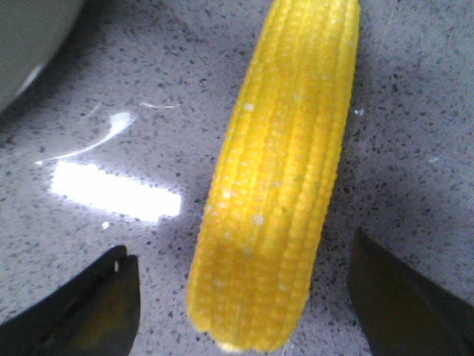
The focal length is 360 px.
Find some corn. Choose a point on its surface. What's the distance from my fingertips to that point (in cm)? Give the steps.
Where the fingertips would meet: at (244, 269), depth ≈ 11.7 cm
Corn: at (265, 209), depth ≈ 13.7 cm
Forward = object depth - fingertip depth = 13.7 - 11.7 = 2.0 cm
Right of the fingertips ≈ 0.9 cm
Down from the fingertips ≈ -1.7 cm
Distance = sqrt(forward^2 + right^2 + down^2) = sqrt(2.0^2 + 0.9^2 + (-1.7)^2) = 2.8 cm
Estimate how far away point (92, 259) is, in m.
0.186
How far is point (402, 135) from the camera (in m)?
0.180
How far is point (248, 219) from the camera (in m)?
0.138
